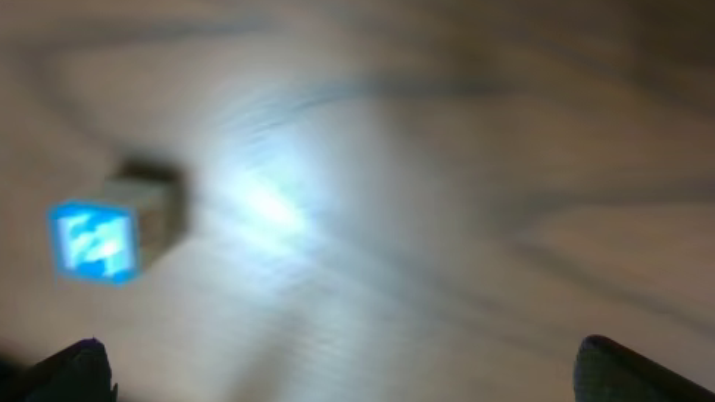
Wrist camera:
Quick one: point [452, 127] nearer the lens than point [352, 357]? Write 1 for yes and 0 for no.
Answer: 1
How much further from the lens than point [633, 33] is point [183, 299]? Measure in inches.
Answer: Approximately 3 in.
Let me know the depth of point [711, 184]. Measure in inches.
Answer: Estimated at 6 in.
Point [259, 307] closer than 10 in to the lens? Write 1 for yes and 0 for no.
Answer: 1
camera to point [640, 276] distance pls
Measure in inches.
Answer: 7 in, roughly.
